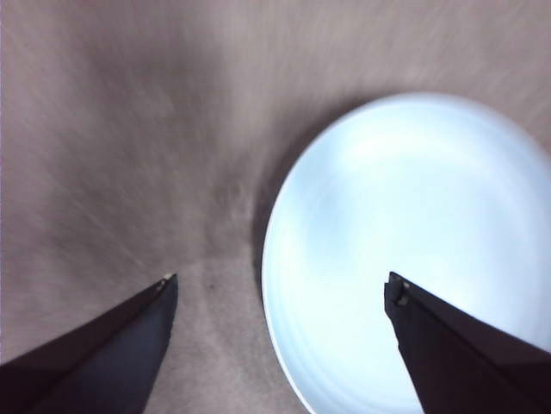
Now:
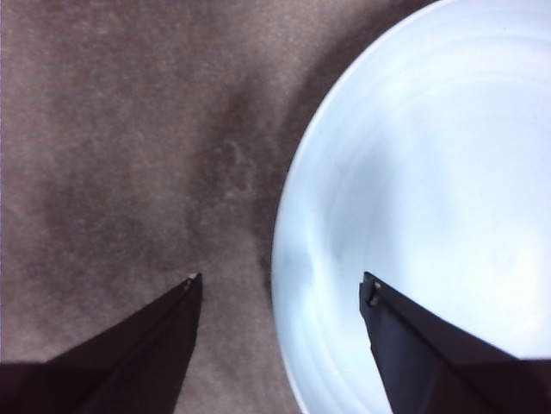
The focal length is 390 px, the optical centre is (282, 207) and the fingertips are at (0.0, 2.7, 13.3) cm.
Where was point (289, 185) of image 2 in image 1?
[276, 208]
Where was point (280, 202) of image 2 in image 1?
[269, 221]
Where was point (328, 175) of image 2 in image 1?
[302, 204]
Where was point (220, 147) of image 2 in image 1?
[230, 184]
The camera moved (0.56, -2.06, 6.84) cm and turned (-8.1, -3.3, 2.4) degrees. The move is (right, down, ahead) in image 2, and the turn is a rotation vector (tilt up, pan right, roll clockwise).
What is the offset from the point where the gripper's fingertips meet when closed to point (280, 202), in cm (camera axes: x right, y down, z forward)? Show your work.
Same point in image 1: (269, 221)
Lens distortion: small
Corrected for the turn = (269, 221) rotated by (8.1, 3.3, -2.4) degrees = (291, 166)
Shift in y = 166 − 202 = -36 px
Pixels from centre = 166 − 207 = -41 px
Depth = (focal length × move down − pixels from centre × move ahead) / shift = (390 × (-2.06) − (-41) × 6.84) / (-36) = (-803.4 − (-280.44)) / (-36) = -522.96 / (-36) = 14.5 cm
Right of the camera = (x − centre x) × depth / focal length = (280 − 282) × 14.5 / 390 = -0.1 cm
Down from the camera = (y − centre y) × depth / focal length = (202 − 207) × 14.5 / 390 = -0.2 cm
From the fingertips = (right, down, depth) − fingertips = (-0.1, -0.2, 14.5) − (0.0, 2.7, 13.3) = (-0.1, -2.9, 1.2) cm
Between the fingers? no
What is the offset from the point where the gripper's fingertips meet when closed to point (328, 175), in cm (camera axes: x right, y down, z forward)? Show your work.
Same point in image 1: (302, 204)
Lens distortion: small
Corrected for the turn = (302, 204) rotated by (8.1, 3.3, -2.4) degrees = (324, 147)
Shift in y = 147 − 175 = -28 px
Pixels from centre = 147 − 207 = -60 px
Depth = (focal length × move down − pixels from centre × move ahead) / shift = (390 × (-2.06) − (-60) × 6.84) / (-28) = (-803.4 − (-410.4)) / (-28) = -393 / (-28) = 14.0 cm
Right of the camera = (x − centre x) × depth / focal length = (328 − 282) × 14.0 / 390 = 1.7 cm
Down from the camera = (y − centre y) × depth / focal length = (175 − 207) × 14.0 / 390 = -1.1 cm
From the fingertips = (right, down, depth) − fingertips = (1.7, -1.1, 14.0) − (0.0, 2.7, 13.3) = (1.7, -3.8, 0.7) cm
Between the fingers? no
